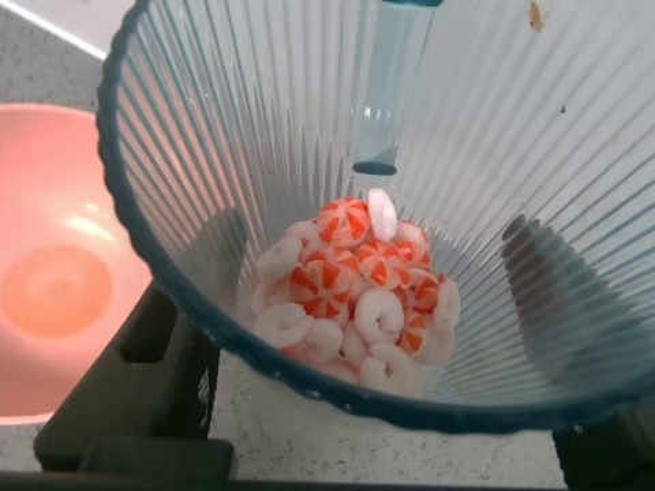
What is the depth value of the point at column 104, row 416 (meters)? Roughly 0.069 m.
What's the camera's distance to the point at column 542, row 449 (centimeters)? The camera is 36.2 cm from the point at column 542, row 449.
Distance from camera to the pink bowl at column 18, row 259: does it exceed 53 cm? no
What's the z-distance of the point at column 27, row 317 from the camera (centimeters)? Looks like 23.4 cm.
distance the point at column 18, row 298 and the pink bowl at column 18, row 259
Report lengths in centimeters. Looks like 2.2 cm.
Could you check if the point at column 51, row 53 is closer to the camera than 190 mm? no
